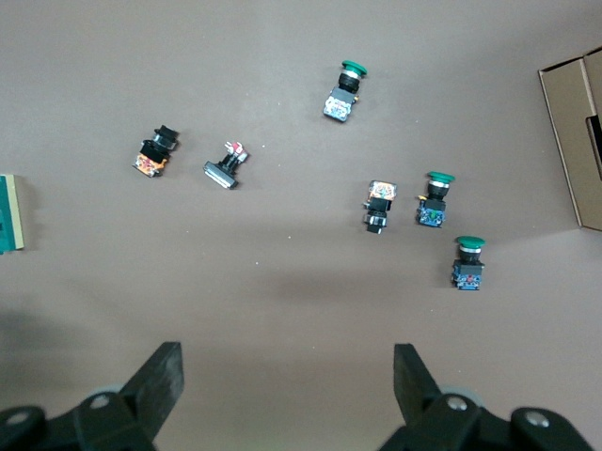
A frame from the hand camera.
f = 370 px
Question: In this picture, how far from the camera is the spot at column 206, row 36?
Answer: 52.5 cm.

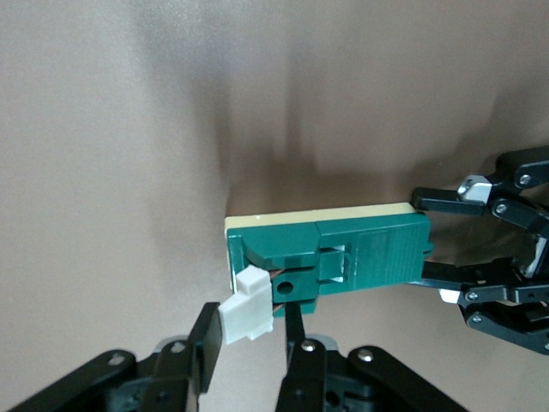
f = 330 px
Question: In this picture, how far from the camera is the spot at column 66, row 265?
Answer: 20.1 cm.

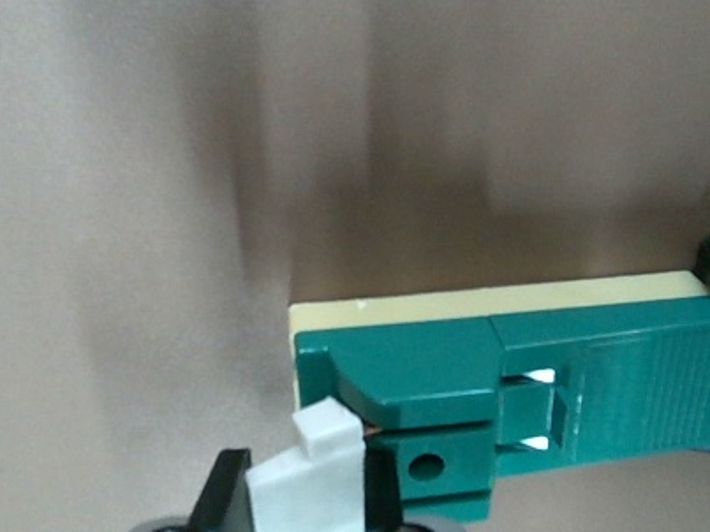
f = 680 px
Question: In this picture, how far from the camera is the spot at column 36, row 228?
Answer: 17.1 cm.

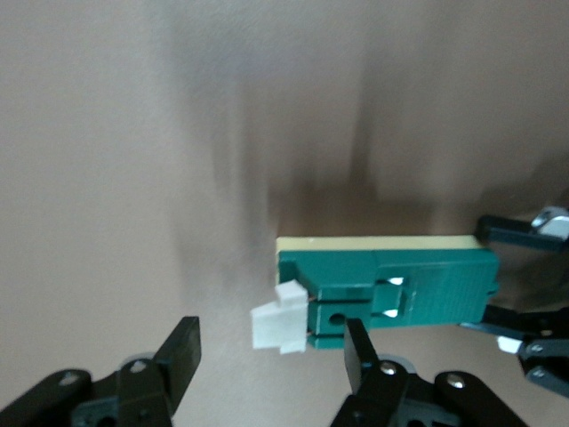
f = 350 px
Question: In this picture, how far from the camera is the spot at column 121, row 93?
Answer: 16.4 cm.

